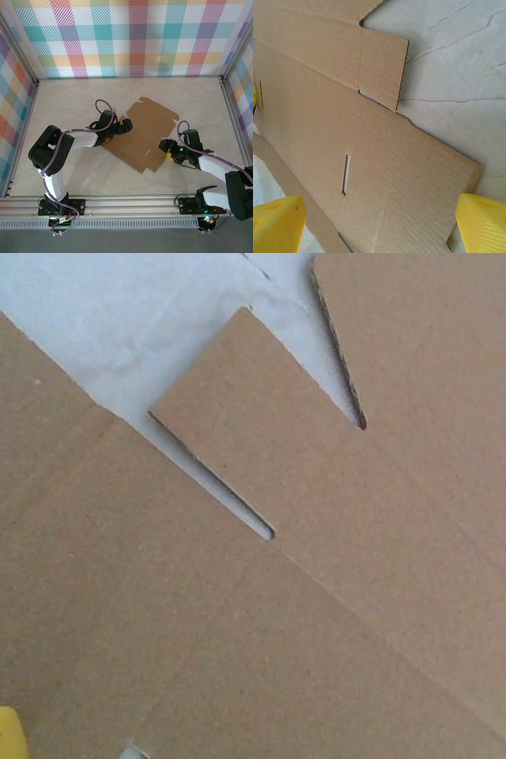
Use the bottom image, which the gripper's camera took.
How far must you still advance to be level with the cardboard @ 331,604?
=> Depth-wise, along the approach, the cardboard @ 331,604 lies in front of the fingers by 1.8 inches.
